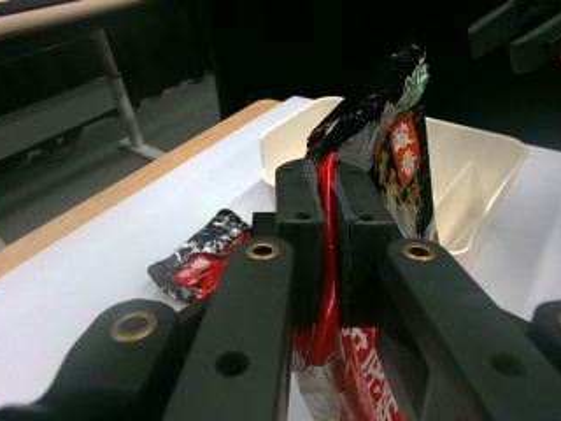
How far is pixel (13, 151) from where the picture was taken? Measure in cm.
158.2

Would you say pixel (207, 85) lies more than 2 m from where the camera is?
Yes

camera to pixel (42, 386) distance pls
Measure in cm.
30.0

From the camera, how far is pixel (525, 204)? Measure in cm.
41.8

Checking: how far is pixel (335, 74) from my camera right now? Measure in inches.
49.2

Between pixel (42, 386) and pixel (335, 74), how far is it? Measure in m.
1.176

